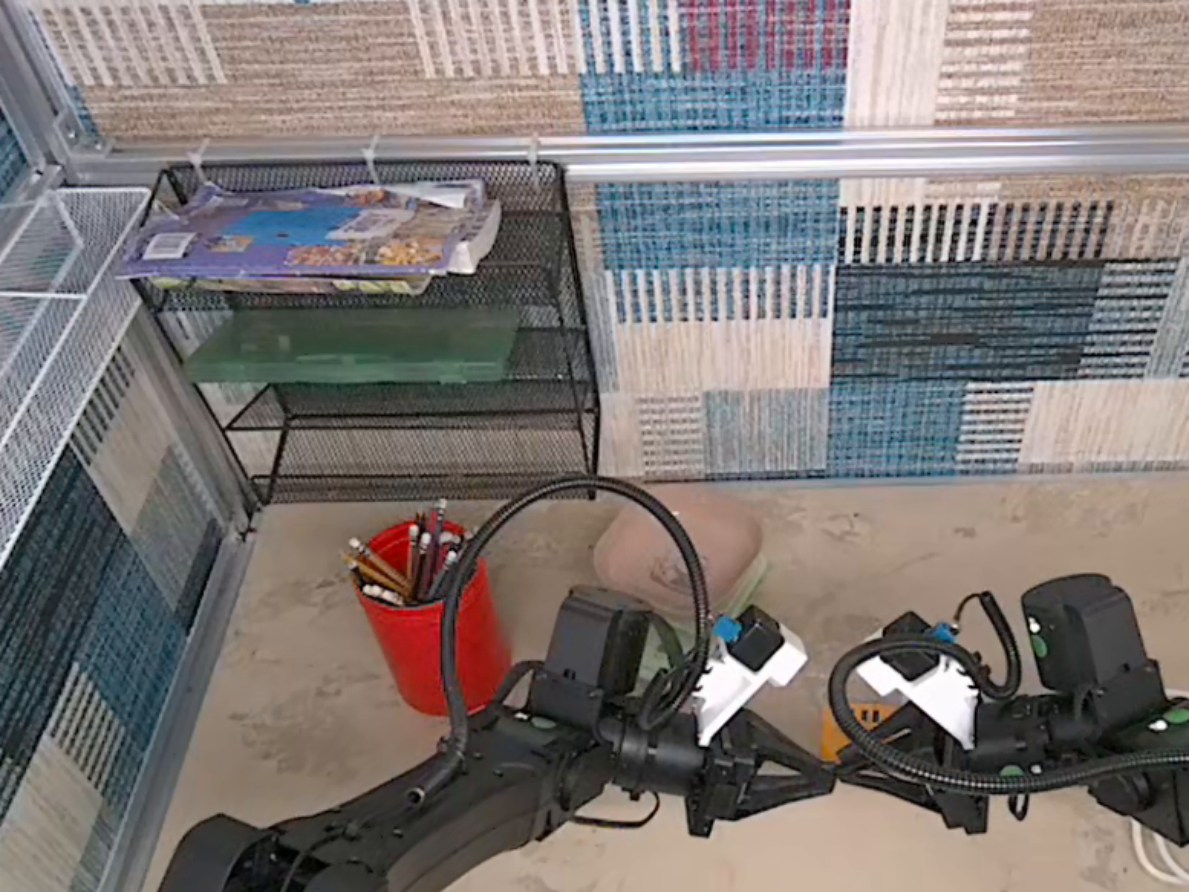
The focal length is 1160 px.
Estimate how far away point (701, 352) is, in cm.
114.7
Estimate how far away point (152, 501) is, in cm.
111.5
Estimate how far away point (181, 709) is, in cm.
112.4
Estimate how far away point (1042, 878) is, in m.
0.95
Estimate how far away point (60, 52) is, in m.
0.89
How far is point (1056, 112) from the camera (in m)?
0.96
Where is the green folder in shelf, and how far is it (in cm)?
(254, 345), 100.8 cm
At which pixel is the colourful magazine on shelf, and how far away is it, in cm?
(394, 237), 83.0 cm
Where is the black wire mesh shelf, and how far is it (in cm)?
(481, 378), 95.1 cm
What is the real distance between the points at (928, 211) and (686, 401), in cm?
31.0
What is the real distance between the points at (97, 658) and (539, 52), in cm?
63.8
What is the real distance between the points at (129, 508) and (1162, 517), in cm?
101.8
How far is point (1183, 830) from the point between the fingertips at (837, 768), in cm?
25.2
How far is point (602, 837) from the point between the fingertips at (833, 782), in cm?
25.5
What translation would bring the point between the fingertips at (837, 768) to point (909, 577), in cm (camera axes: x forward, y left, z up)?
35.1, -9.9, 14.2
